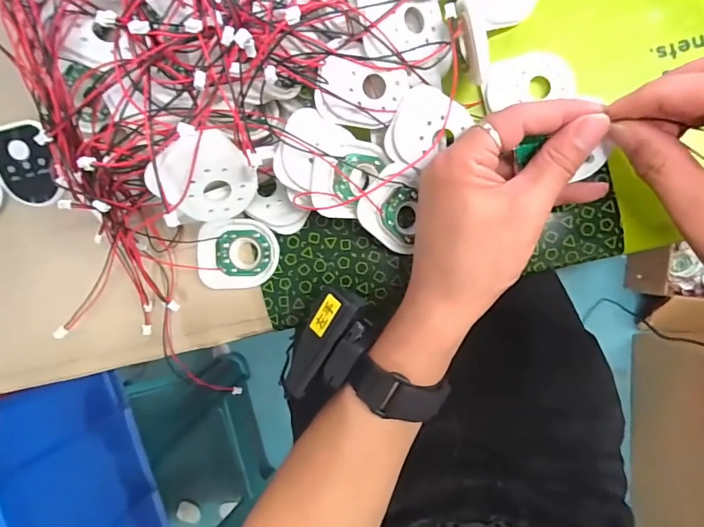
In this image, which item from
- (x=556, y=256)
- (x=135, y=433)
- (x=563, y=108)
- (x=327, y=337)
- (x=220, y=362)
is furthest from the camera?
(x=220, y=362)

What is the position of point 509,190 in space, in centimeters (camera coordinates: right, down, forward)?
(8.1, -3.8, 22.5)

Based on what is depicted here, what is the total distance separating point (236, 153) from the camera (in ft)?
0.759

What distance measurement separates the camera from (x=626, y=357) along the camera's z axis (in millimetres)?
1043

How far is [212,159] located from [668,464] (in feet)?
3.880

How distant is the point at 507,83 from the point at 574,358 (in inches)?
12.07

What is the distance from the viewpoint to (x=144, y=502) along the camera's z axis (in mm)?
619

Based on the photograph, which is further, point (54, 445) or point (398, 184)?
point (54, 445)

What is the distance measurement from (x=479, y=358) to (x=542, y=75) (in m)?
0.265

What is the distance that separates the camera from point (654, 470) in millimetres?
990

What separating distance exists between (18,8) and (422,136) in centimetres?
22.2

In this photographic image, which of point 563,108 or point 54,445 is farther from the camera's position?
point 54,445

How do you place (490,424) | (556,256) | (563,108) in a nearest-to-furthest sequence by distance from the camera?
(563,108) → (556,256) → (490,424)

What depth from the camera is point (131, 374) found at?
25.89 inches

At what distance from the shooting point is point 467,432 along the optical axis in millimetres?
421

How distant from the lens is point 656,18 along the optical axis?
283 mm

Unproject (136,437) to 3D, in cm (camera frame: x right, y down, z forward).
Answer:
(-31.7, 25.6, 64.0)

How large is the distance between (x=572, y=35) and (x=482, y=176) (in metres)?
0.140

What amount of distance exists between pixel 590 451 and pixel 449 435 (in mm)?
138

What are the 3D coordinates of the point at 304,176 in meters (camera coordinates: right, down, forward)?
(-0.029, -0.053, 0.265)

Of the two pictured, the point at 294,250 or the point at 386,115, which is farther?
the point at 294,250

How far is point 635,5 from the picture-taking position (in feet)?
0.928

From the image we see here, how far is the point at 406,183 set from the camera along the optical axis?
0.915ft
